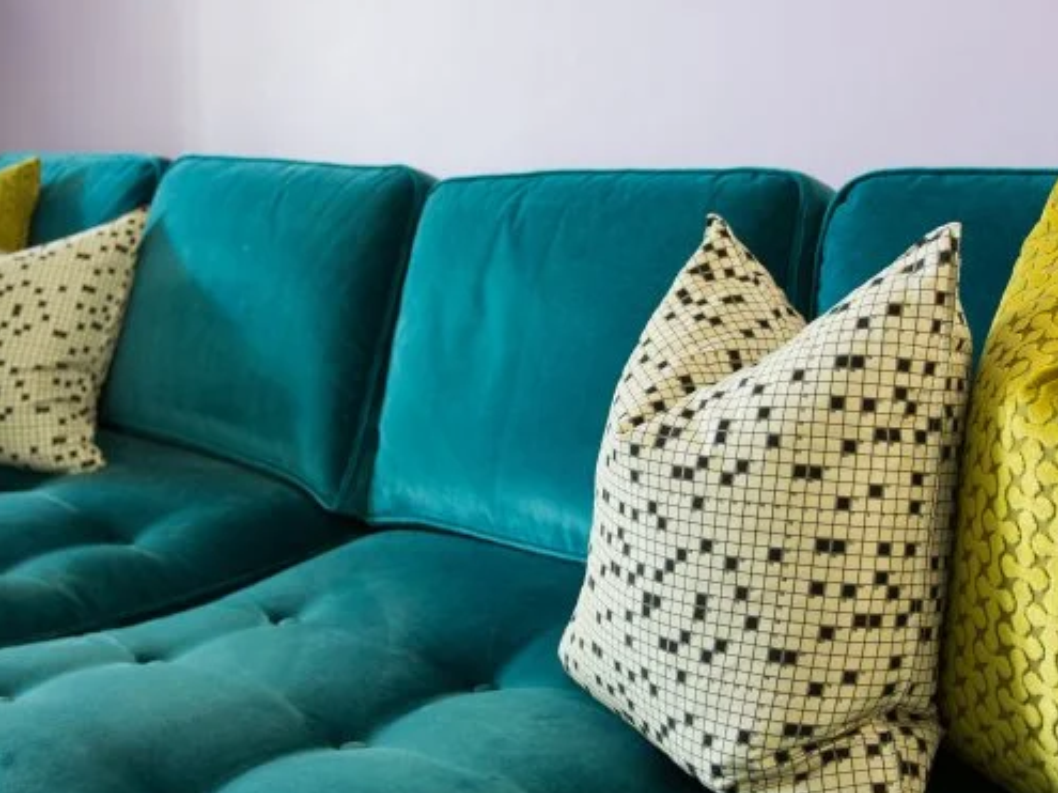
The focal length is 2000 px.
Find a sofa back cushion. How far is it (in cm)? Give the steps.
Pixel: (546, 334)
Edge pixels: (375, 518), (699, 172)
Size in pixels = √((699 − 375)² + (518 − 172)²) = 474 px
Real size ≈ 55.7 cm
Distance from the camera = focal length × real size ÷ size in pixels = 2000 × 55.7 ÷ 474 = 235.0 cm
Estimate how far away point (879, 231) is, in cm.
213.7
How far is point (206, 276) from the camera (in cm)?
271.0
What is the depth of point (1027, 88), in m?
2.355
